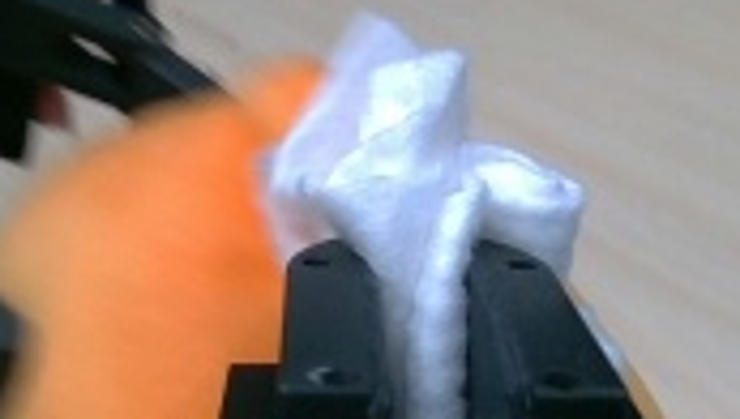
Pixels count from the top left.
The distance of the surface at (x=596, y=83) from the bunched white wipe at (x=429, y=168) is about twenty-nine centimetres.
Taking depth into account, the surface at (x=19, y=40) and the surface at (x=245, y=147) are nine centimetres apart.
From where the picture was taken, the surface at (x=113, y=288) is about twelve centimetres away.
From the surface at (x=113, y=288) to the surface at (x=618, y=198) it is twenty-four centimetres.
The camera sees the surface at (x=596, y=83) at a depth of thirty-nine centimetres.
The surface at (x=382, y=2) lies at a distance from the surface at (x=301, y=130) of about thirty-six centimetres.
